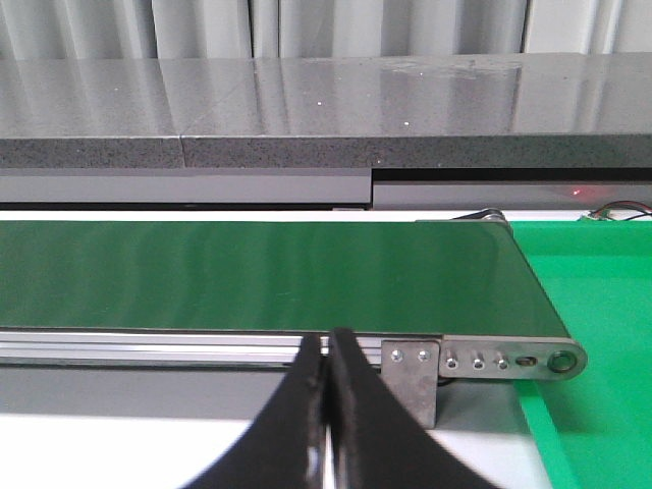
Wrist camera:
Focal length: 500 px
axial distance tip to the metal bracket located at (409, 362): 154 mm
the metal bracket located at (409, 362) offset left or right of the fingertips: right: 47 mm
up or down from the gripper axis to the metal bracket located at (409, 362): down
